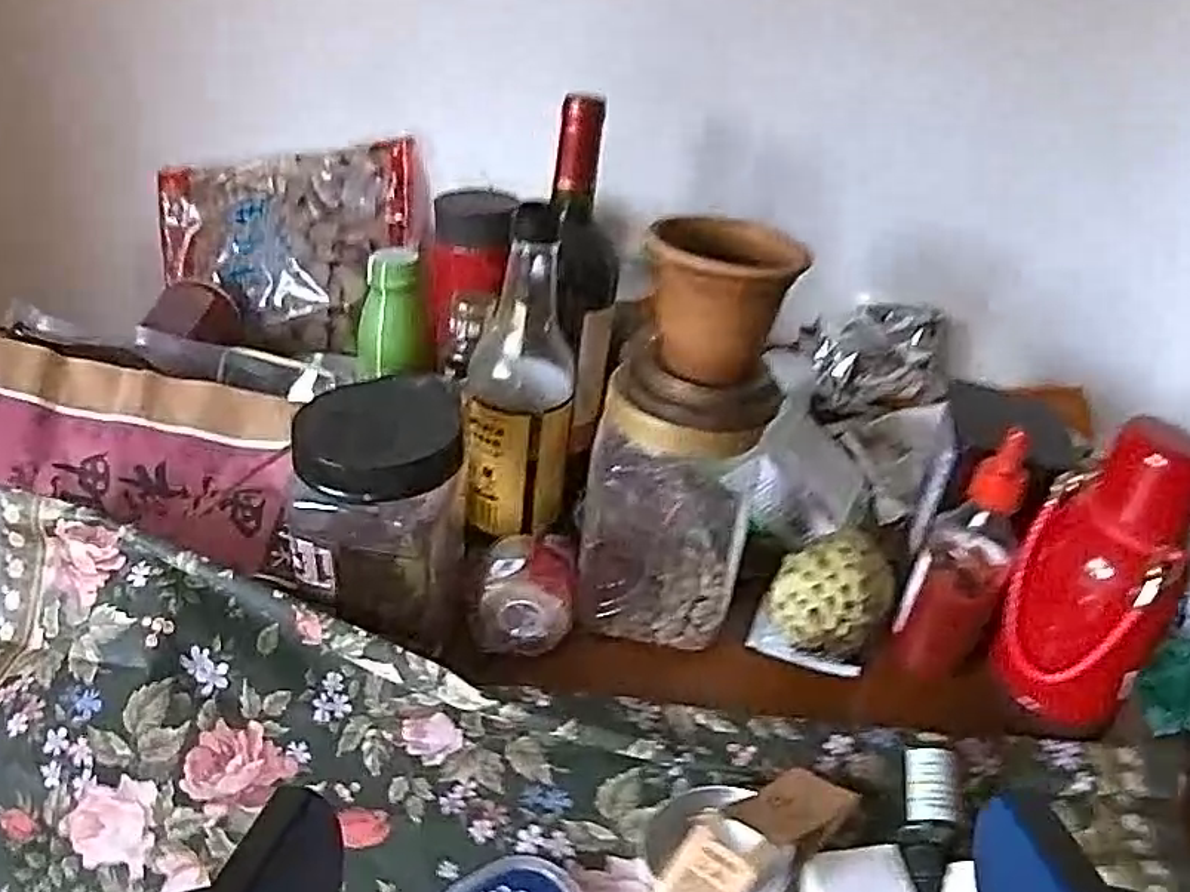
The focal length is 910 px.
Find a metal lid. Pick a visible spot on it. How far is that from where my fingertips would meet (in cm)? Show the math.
Where the fingertips would meet: at (654, 794), depth ≈ 13.1 cm
Metal lid: at (380, 440), depth ≈ 43.3 cm
Ahead = object depth − fingertip depth = 43.3 − 13.1 = 30.2 cm
Right of the fingertips ≈ -13.6 cm
Down from the fingertips ≈ -9.2 cm
Distance = √(ahead² + right² + down²) = √(30.2² + (-13.6)² + (-9.2)²) = 34.4 cm
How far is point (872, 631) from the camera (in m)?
0.55
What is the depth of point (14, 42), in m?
0.56
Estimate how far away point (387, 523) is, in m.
0.44
